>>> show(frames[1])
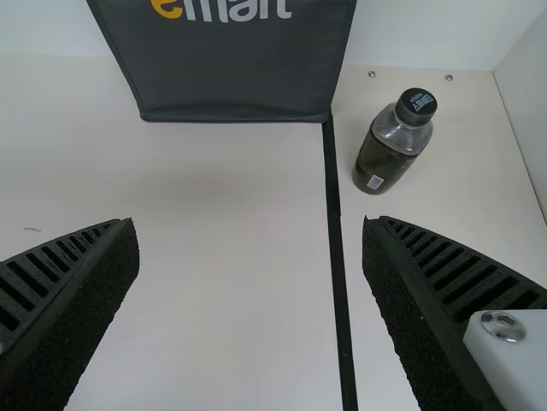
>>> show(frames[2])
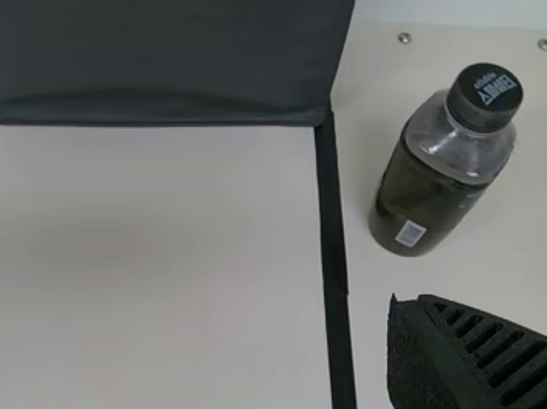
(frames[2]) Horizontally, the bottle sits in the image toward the right.
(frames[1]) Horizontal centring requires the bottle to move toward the left.
